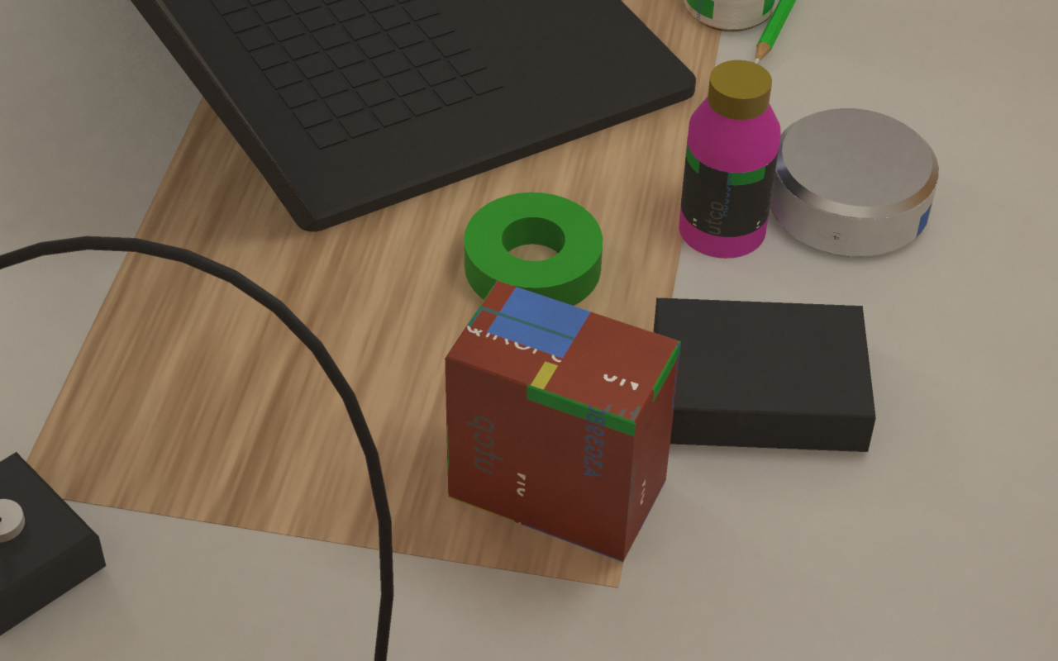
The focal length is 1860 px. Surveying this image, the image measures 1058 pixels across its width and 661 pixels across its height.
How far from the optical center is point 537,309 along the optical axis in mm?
791

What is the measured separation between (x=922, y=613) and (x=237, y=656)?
29.3cm

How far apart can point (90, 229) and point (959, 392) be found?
0.45m

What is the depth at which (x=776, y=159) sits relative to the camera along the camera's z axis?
922mm

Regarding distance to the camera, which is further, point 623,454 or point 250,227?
point 250,227

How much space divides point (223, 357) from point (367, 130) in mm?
167

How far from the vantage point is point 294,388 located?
884 mm

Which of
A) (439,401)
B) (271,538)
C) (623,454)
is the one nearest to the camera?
(623,454)

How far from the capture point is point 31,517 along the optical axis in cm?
79.6

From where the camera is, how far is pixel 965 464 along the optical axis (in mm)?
858

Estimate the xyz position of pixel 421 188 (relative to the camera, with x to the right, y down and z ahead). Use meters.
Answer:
(-0.057, -0.074, 0.974)

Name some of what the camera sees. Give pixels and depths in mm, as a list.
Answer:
- box [559,418]: 766 mm
- bottle [730,163]: 904 mm

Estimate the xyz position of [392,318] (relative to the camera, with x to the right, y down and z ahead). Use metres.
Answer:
(-0.068, -0.006, 0.917)

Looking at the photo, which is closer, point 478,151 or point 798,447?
point 798,447

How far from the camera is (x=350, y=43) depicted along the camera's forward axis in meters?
1.05

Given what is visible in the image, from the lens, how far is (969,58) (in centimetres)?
106.9

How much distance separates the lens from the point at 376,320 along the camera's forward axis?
0.92 m

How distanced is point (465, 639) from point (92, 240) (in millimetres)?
302
